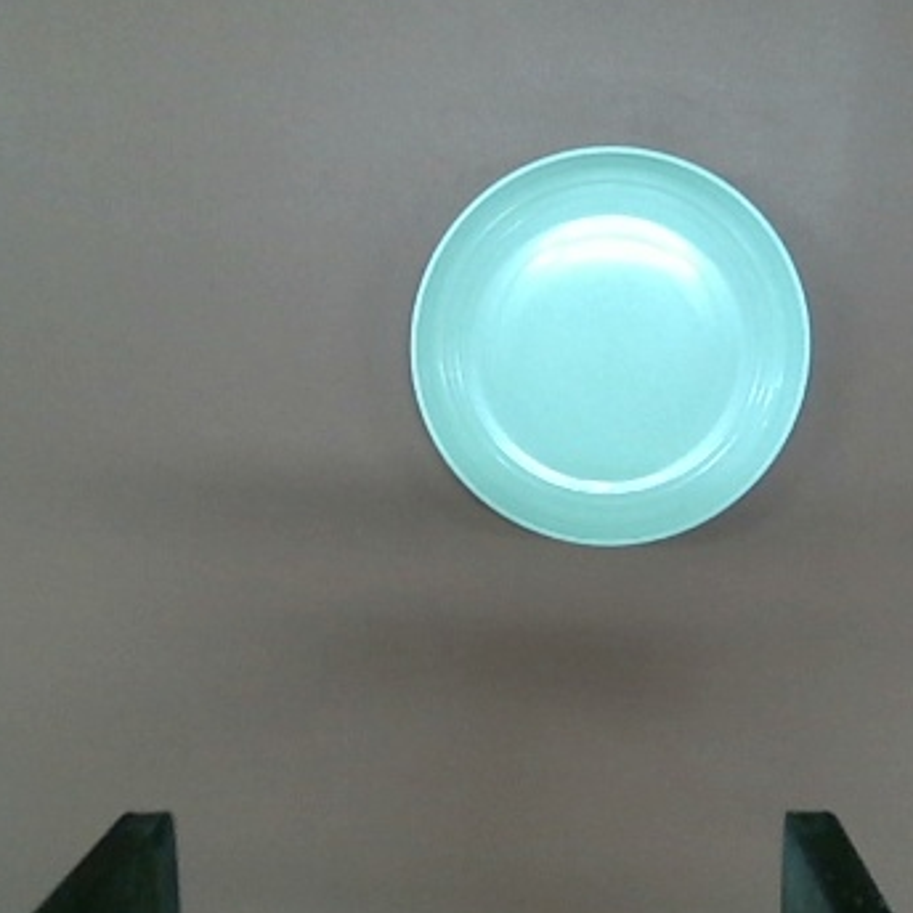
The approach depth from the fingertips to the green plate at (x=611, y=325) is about 37.1 cm.
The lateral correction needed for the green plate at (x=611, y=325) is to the right.
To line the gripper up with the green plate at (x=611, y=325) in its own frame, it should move 4.3 cm to the right and 9.1 cm up.
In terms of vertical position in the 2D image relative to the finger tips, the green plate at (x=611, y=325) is further up.
